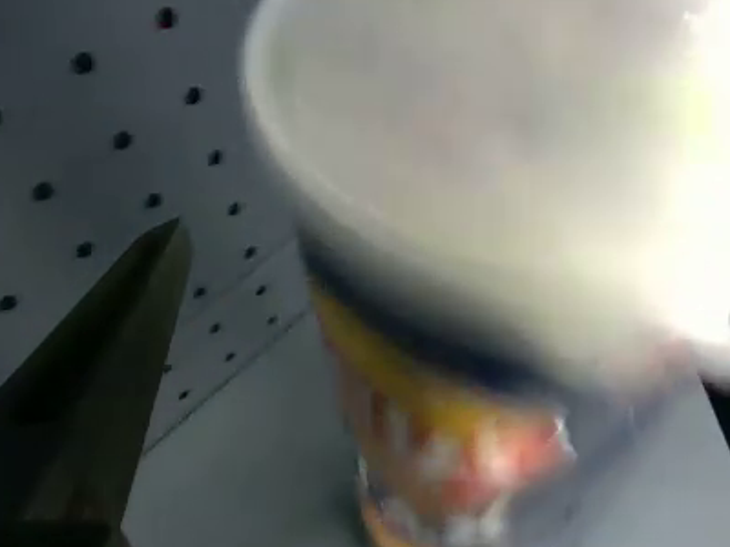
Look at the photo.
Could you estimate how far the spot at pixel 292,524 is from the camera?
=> 236 millimeters.
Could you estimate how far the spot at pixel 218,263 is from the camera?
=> 241 millimeters.
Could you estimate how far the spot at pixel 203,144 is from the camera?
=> 210 millimeters.
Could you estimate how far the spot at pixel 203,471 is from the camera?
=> 253 millimeters.
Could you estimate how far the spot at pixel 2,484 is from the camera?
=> 68 millimeters.
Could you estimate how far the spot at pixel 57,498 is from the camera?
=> 71 millimeters.
